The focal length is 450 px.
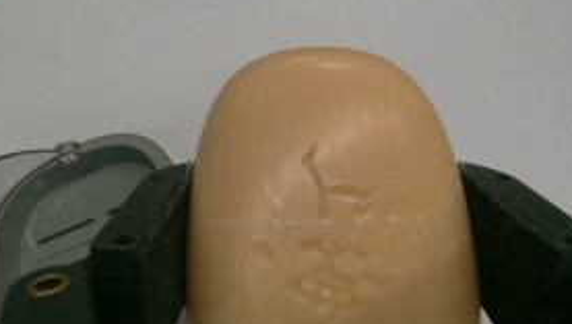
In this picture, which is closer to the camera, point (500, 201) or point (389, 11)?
point (500, 201)

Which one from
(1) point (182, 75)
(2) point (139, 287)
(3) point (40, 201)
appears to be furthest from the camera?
(1) point (182, 75)

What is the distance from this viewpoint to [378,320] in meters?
0.07

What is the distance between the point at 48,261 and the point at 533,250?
17.8 cm

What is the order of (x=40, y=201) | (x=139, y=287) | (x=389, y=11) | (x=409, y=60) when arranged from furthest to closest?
1. (x=389, y=11)
2. (x=409, y=60)
3. (x=40, y=201)
4. (x=139, y=287)

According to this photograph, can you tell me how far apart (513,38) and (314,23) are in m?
0.14

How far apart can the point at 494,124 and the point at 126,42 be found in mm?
238

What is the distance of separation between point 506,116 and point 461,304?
236mm

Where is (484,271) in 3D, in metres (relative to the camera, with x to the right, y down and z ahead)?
(0.037, 0.021, 0.084)

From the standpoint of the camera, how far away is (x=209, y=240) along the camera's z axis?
7.7cm

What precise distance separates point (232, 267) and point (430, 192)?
1.45 inches

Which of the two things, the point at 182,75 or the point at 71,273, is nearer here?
the point at 71,273

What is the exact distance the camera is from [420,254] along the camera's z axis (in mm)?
75

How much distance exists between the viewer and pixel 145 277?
0.217 ft

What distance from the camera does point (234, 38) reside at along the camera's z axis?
0.984 feet

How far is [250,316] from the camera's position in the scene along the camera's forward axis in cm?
7.1

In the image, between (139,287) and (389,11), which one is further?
(389,11)

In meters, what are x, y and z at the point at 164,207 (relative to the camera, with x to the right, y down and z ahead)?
(-0.021, 0.008, 0.078)

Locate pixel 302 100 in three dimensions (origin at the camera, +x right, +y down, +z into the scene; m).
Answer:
(0.003, -0.012, 0.085)

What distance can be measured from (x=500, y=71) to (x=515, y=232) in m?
0.26

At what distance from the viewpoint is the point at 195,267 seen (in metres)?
0.08

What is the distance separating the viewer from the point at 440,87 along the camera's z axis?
0.948ft

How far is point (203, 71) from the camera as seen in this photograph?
0.923 ft
